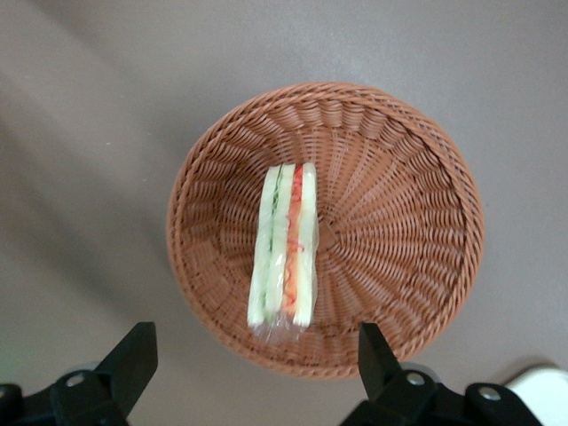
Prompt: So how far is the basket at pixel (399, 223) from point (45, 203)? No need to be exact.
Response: Around 0.39 m.

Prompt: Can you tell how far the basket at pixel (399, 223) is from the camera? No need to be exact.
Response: 0.35 m or so.

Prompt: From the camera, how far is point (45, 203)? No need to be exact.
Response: The camera is 0.39 m from point (45, 203).

